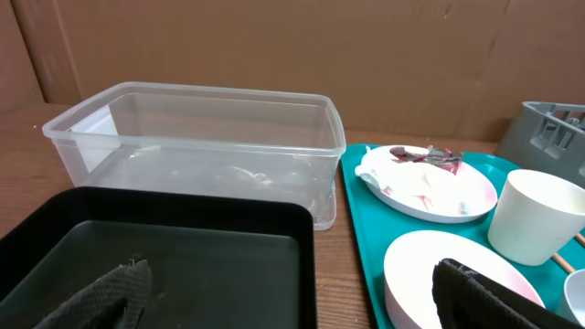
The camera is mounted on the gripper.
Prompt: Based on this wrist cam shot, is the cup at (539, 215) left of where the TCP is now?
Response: Nope

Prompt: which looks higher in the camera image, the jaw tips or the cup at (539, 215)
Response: The cup at (539, 215) is higher in the camera image.

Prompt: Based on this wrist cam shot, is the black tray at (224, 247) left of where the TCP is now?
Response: Yep

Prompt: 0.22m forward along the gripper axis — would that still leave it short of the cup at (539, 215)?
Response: Nope

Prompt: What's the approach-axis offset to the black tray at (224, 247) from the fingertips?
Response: Around 17.3cm to go.

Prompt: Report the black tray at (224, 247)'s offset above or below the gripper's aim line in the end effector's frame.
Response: It's 14.4cm down in the gripper's frame.

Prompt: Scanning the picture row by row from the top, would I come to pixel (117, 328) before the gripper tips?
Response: Nope.

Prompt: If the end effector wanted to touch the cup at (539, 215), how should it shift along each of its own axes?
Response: Move 23.6cm right, 9.5cm down and 16.2cm forward.

